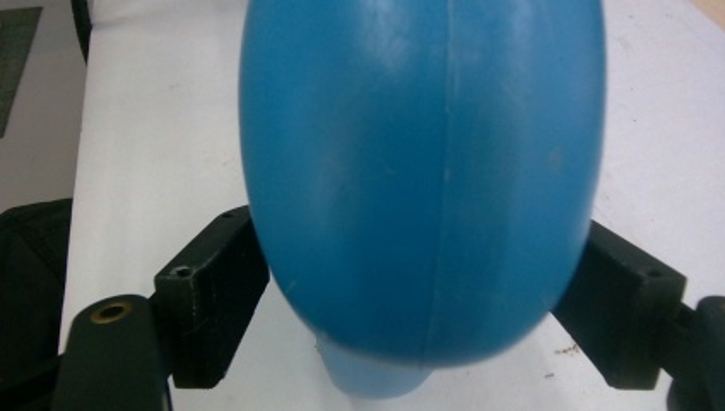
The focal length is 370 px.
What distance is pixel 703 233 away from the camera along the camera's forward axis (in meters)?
0.216

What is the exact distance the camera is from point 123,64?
27.3cm

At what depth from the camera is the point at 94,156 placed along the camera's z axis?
23.4 centimetres

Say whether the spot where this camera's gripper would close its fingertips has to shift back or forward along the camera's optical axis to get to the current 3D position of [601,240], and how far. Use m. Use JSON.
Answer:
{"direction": "back", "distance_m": 0.033}

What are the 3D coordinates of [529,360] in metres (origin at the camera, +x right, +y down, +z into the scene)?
(0.082, 0.076, 0.181)

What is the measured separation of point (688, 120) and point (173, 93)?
0.362 metres

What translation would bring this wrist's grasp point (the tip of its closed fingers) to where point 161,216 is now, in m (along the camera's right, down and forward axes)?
(-0.125, 0.000, 0.102)

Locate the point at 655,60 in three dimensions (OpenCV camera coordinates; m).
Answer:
(0.230, -0.113, 0.289)

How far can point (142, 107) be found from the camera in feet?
0.831

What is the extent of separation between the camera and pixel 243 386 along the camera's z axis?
173 mm

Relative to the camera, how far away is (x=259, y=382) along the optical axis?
0.571ft

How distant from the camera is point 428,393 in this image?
17.3cm

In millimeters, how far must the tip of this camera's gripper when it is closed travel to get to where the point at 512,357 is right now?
117

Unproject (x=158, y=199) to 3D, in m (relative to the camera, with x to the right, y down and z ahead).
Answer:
(-0.121, -0.003, 0.220)

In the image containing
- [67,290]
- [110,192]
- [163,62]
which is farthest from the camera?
[163,62]

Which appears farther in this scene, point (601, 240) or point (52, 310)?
point (52, 310)

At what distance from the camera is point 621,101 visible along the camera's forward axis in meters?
0.266

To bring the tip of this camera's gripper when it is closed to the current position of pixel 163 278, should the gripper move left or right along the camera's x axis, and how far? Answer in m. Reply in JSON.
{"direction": "left", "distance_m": 0.044}

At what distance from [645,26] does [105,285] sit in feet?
1.431

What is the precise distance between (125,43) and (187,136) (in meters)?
0.112

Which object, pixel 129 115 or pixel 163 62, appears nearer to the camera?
pixel 129 115

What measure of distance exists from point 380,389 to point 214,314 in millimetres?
113

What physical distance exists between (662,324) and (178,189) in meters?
0.229

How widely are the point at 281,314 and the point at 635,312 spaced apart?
0.513ft

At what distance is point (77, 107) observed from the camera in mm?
1106

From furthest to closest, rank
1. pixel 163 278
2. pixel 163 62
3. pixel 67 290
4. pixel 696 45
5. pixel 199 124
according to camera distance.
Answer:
pixel 696 45, pixel 163 62, pixel 199 124, pixel 67 290, pixel 163 278

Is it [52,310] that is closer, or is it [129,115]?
[129,115]
